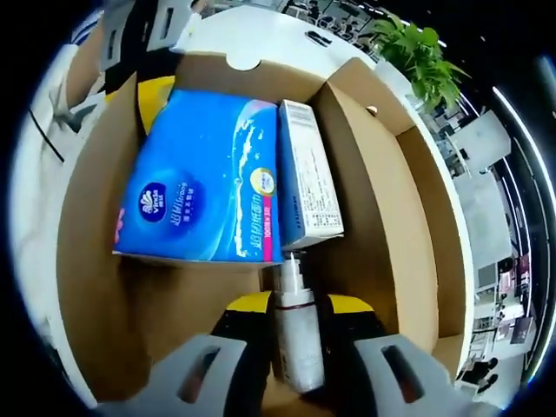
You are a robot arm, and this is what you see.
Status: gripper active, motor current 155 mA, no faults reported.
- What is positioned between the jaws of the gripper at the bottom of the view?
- A slender bottle-like object is positioned between the gripper's jaws.
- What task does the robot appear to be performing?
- The robot appears to be placing items into a box or removing them from it.
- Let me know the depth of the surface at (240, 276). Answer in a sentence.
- The surface at (240, 276) sits about 135 millimetres away.
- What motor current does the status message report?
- The reported motor current is 155 mA.
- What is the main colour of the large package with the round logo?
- The large package is mainly blue.
